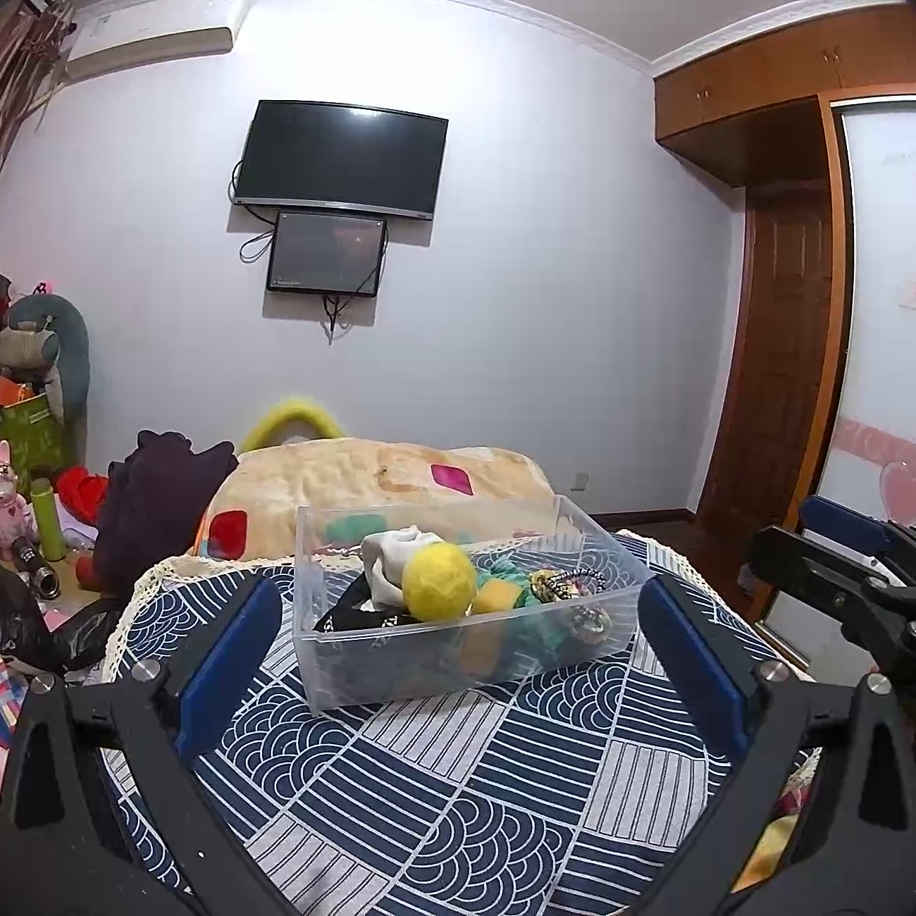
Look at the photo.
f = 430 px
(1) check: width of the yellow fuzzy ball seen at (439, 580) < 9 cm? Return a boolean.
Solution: true
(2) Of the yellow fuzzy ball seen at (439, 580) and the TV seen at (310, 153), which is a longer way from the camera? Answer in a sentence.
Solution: Between the yellow fuzzy ball seen at (439, 580) and the TV seen at (310, 153), the one lying at greater depth is the TV.
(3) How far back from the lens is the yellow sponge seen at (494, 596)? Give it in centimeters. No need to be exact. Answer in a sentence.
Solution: From the viewpoint of this photo, the yellow sponge seen at (494, 596) is 27 cm away.
